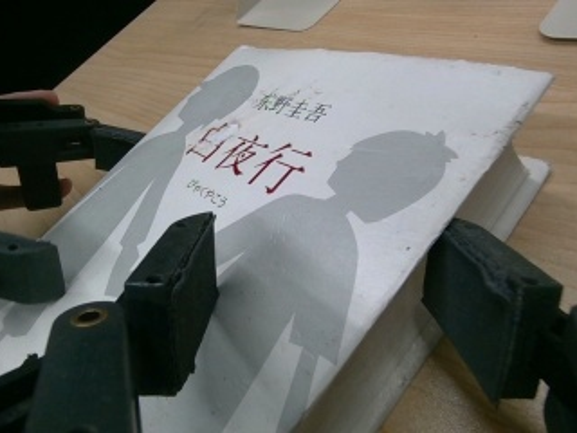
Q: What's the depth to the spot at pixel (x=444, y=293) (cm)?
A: The depth is 8.0 centimetres.
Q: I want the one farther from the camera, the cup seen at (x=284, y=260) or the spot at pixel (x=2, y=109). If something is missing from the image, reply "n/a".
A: n/a
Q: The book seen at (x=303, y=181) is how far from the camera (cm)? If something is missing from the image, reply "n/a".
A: That's 10.4 centimetres.
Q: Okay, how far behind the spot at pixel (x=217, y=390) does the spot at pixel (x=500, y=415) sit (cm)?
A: 2.1 centimetres.
